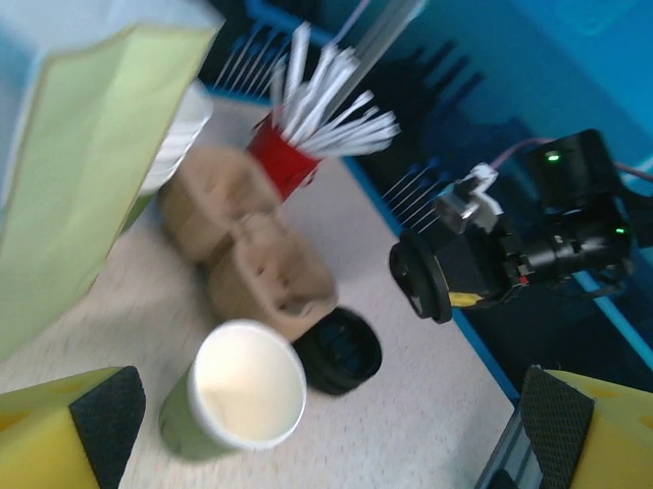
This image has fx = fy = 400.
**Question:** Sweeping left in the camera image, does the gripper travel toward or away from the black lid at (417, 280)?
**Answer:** away from

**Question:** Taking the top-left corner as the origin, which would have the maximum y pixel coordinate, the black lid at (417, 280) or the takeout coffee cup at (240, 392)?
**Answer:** the takeout coffee cup

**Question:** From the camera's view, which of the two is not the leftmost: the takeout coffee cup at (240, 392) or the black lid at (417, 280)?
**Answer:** the black lid

